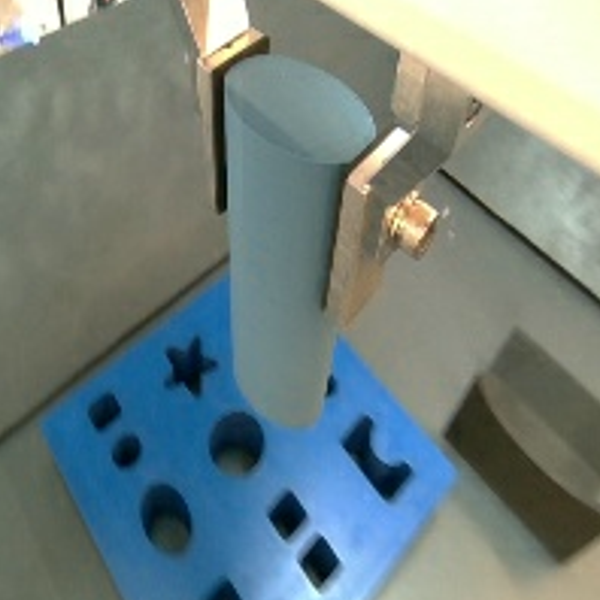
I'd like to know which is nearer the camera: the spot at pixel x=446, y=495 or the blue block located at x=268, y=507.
the blue block located at x=268, y=507
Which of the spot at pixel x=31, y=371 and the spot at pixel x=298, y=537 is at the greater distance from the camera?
the spot at pixel x=31, y=371
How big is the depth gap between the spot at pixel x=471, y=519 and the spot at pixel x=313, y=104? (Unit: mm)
268mm
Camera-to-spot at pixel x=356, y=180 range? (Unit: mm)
120mm
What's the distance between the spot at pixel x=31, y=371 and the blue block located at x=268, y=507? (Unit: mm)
228mm
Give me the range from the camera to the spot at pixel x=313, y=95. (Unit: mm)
136mm
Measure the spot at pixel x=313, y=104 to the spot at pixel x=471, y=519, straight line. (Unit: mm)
351mm
